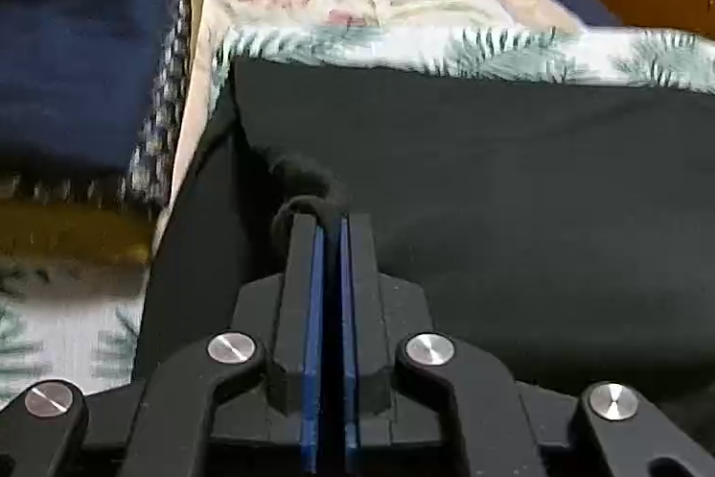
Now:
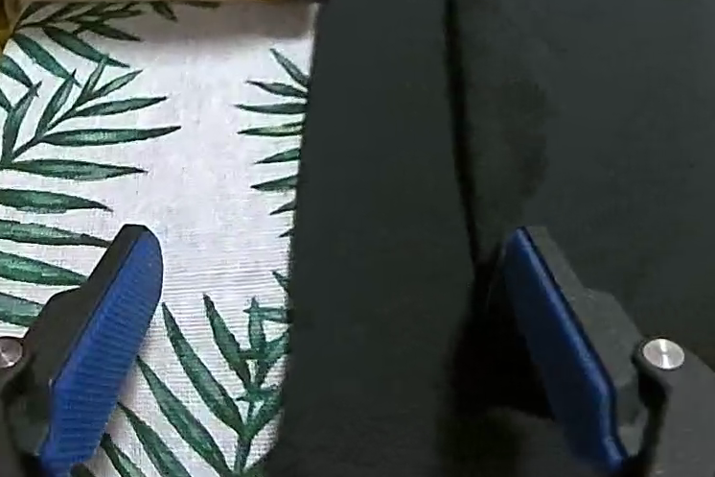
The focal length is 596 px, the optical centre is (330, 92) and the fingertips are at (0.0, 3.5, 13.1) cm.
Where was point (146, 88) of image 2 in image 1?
[30, 337]
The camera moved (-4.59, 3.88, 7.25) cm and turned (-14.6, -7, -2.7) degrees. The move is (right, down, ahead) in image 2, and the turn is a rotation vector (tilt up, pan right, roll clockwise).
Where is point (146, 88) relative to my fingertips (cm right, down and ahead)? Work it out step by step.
Same point in image 1: (30, 337)
Lens distortion: too large to triangulate
Estimated depth ≈ 16.0 cm
Right of the camera ≈ -5.1 cm
Down from the camera ≈ -0.1 cm
From the fingertips = (right, down, depth) - fingertips = (-5.1, -0.1, 16.0) - (0.0, 3.5, 13.1) = (-5.1, -3.6, 2.9) cm
Would closing now pinch that exact spot? no
